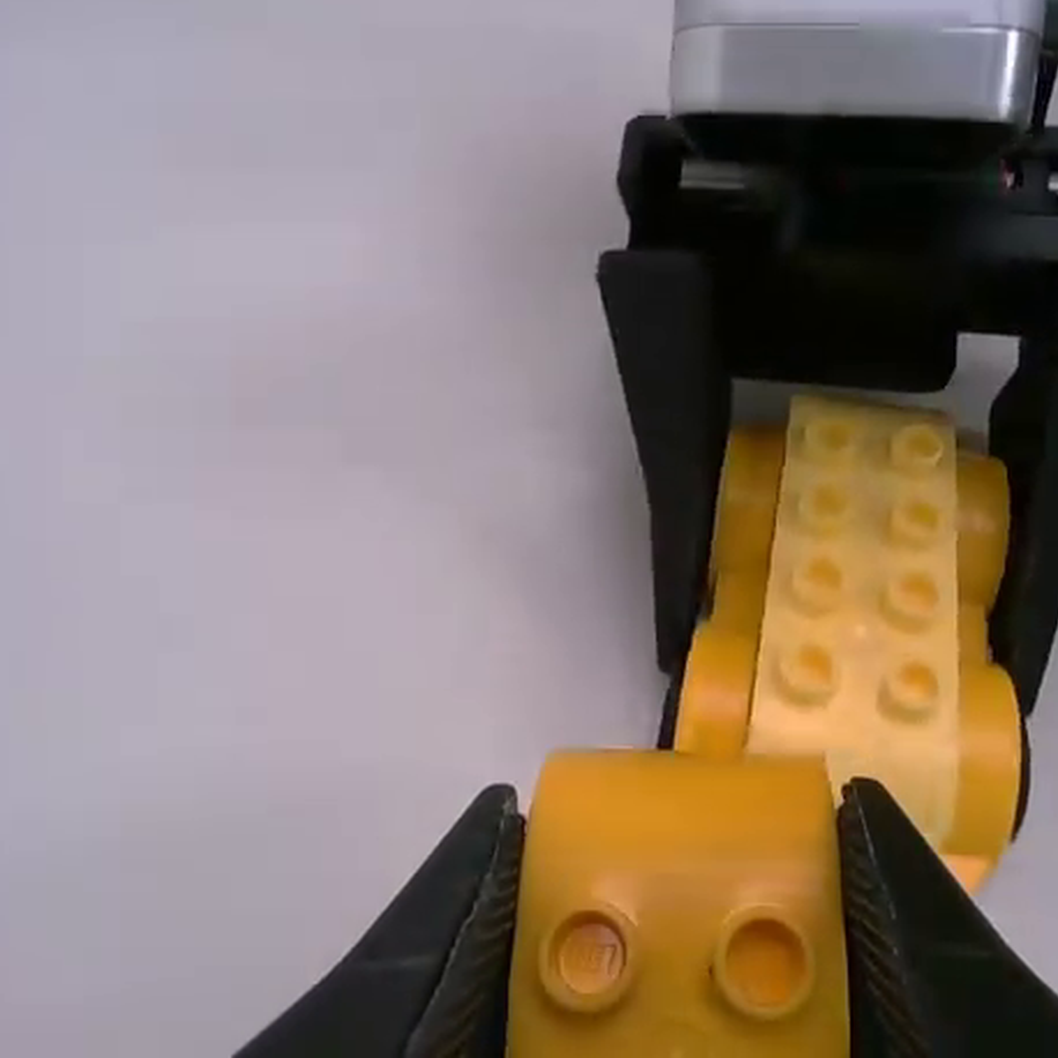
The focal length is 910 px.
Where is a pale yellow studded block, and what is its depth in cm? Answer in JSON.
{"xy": [860, 647], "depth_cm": 14.7}
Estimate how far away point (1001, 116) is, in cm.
10.3
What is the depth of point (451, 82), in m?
0.324
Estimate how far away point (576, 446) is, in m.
0.223
